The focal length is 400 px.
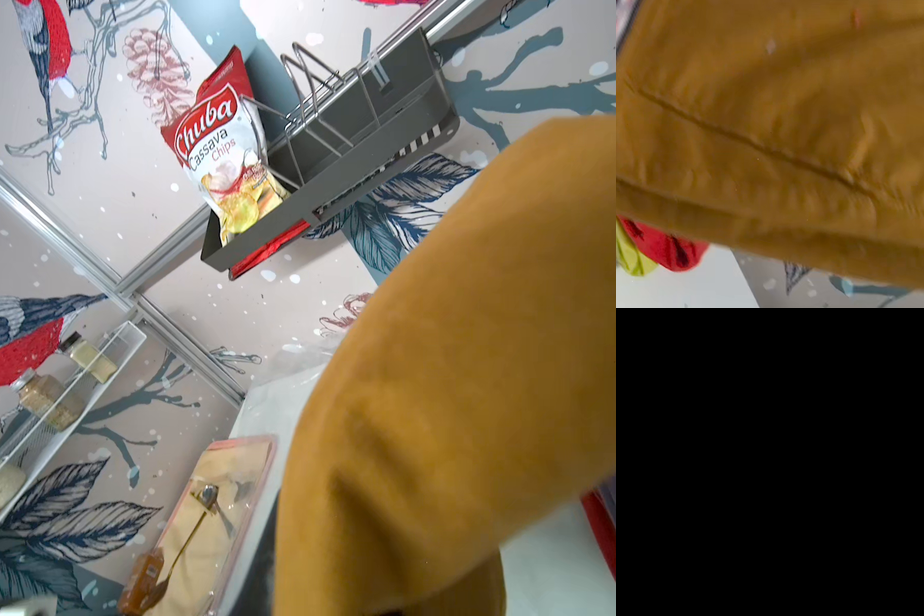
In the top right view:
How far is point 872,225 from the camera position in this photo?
21.2cm

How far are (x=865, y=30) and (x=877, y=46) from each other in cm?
1.3

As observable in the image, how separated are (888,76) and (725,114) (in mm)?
87

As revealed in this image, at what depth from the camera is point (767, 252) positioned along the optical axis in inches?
8.88

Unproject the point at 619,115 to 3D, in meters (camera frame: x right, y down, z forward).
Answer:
(-0.089, -0.022, 0.228)

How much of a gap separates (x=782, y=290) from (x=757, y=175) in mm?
615

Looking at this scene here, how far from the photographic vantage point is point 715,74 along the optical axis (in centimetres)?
24.2

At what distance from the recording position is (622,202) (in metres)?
0.226

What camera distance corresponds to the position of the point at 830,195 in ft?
0.709

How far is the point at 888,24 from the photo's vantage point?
0.264 meters

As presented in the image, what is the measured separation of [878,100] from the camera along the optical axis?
0.241 meters

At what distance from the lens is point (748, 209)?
0.708 ft

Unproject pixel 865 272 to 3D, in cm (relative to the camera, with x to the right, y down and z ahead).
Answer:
(4.4, 5.6, 22.3)

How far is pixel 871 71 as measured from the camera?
24.9cm

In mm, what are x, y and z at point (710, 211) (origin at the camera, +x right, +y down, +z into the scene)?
(-33, 30, 225)
